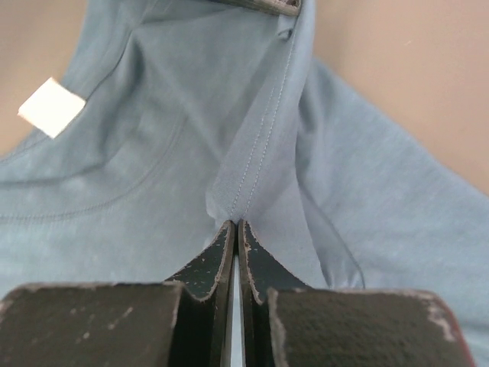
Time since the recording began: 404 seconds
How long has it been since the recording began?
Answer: 404 seconds
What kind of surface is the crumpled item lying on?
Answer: A plain tan or brownish surface
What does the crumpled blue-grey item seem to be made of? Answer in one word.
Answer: Fabric
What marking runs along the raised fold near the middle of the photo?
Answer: A line of stitching runs along it.
Tell me how wide the white neck label at (50, 107) is.
Answer: 0.030 metres
